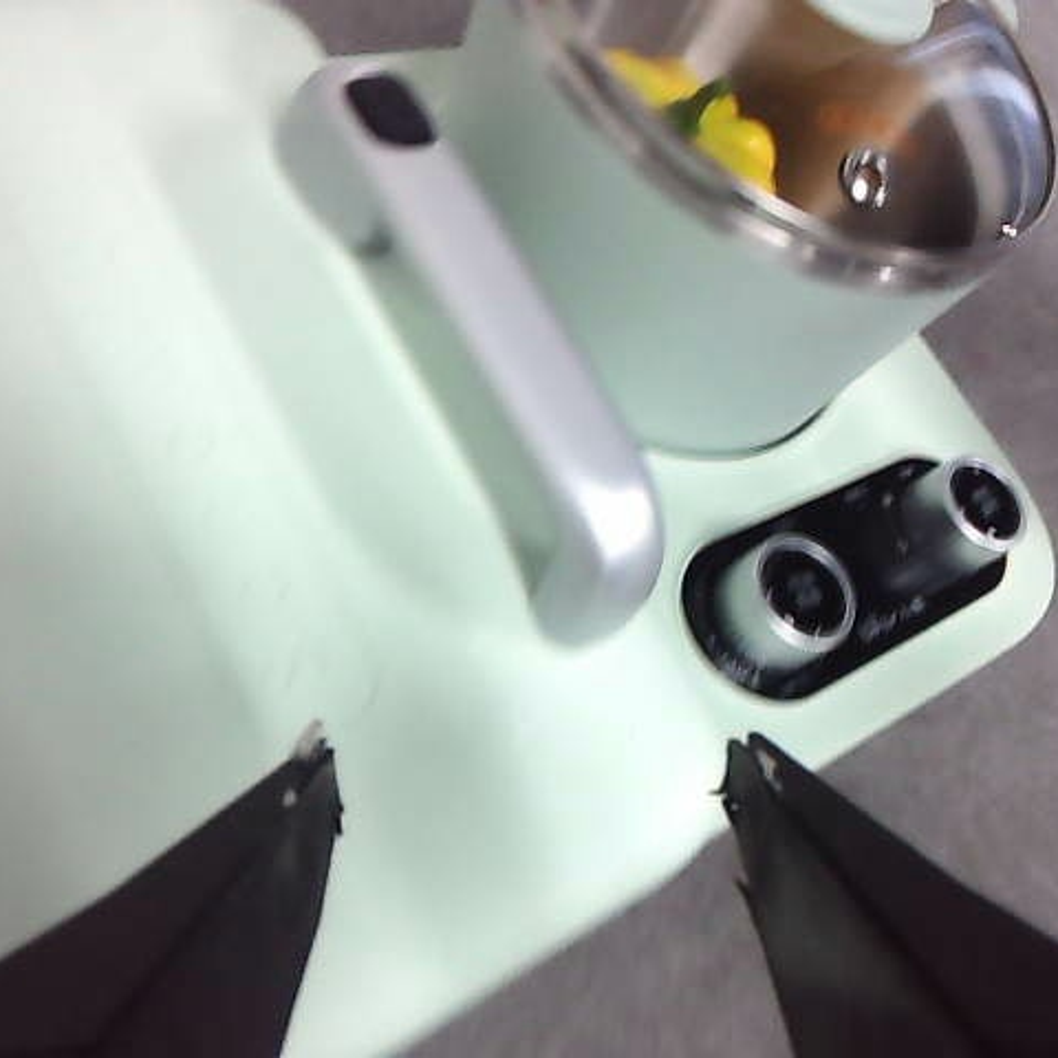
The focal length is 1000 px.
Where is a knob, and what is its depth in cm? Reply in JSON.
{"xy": [787, 605], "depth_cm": 25.9}
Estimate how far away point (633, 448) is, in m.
0.198
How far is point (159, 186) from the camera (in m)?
0.232
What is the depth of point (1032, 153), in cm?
27.5
